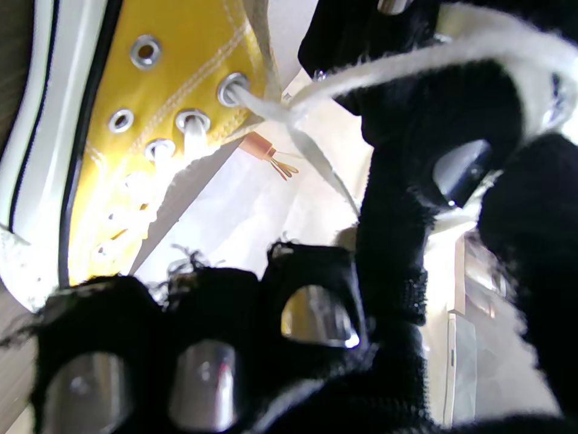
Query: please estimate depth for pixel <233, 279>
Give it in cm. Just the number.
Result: 9.0
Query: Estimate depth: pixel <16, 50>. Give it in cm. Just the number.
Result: 8.7
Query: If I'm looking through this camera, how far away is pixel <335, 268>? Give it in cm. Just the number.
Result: 9.1
